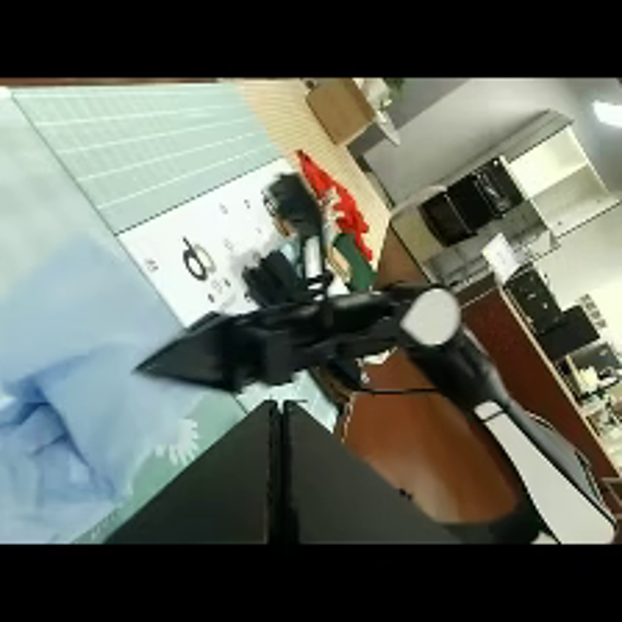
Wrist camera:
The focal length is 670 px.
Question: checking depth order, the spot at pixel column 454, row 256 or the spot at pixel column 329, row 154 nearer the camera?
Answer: The spot at pixel column 329, row 154, by the look of it.

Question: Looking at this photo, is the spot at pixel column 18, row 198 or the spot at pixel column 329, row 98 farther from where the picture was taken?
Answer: It would be the spot at pixel column 329, row 98.

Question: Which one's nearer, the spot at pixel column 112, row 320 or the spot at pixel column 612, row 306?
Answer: That's the spot at pixel column 112, row 320.

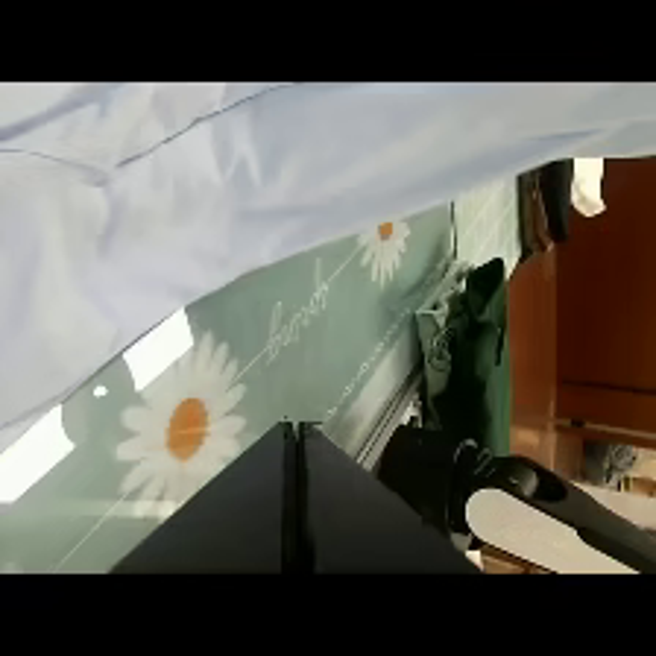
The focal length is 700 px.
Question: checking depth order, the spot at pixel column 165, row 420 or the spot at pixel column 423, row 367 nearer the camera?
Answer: The spot at pixel column 165, row 420, by the look of it.

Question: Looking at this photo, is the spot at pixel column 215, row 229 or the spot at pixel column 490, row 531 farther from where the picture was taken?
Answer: It would be the spot at pixel column 490, row 531.

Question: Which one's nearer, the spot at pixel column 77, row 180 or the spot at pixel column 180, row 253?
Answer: That's the spot at pixel column 77, row 180.

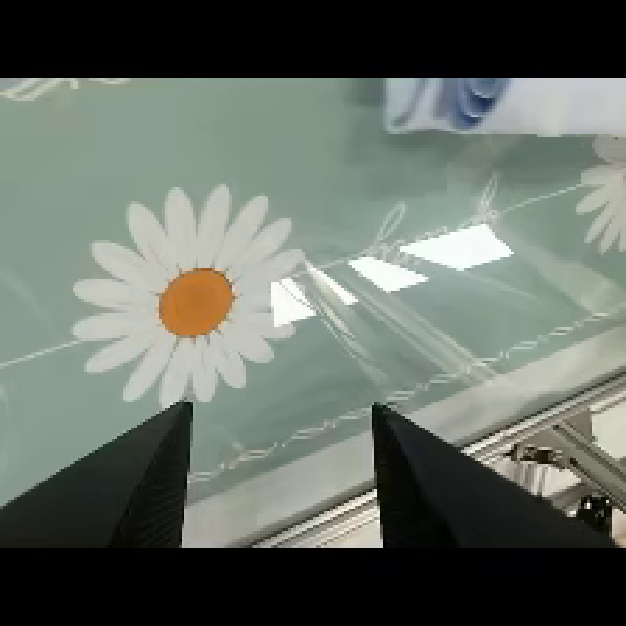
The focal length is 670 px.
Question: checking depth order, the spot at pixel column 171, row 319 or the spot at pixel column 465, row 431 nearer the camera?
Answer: The spot at pixel column 171, row 319, by the look of it.

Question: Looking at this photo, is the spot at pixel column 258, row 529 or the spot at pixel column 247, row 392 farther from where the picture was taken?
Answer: It would be the spot at pixel column 258, row 529.

